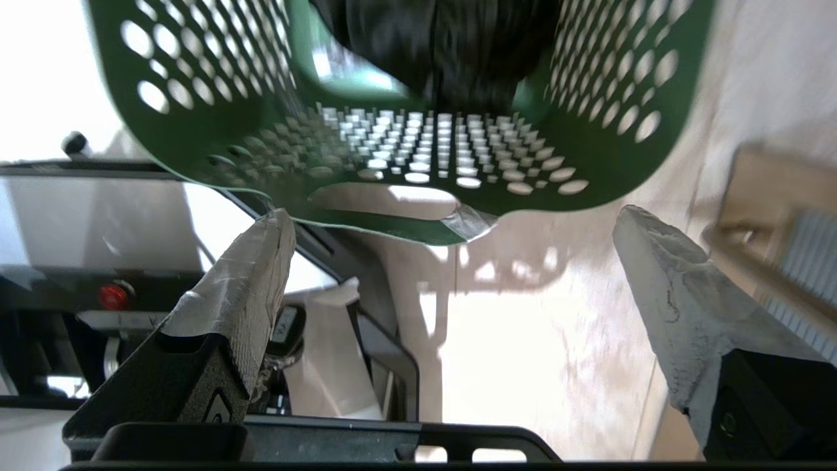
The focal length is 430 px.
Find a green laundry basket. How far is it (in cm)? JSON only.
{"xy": [269, 128], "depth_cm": 43.8}
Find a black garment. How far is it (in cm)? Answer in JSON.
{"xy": [458, 48], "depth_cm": 45.1}
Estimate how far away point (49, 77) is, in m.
0.593
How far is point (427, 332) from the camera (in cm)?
67.8
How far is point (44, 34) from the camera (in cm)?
57.3
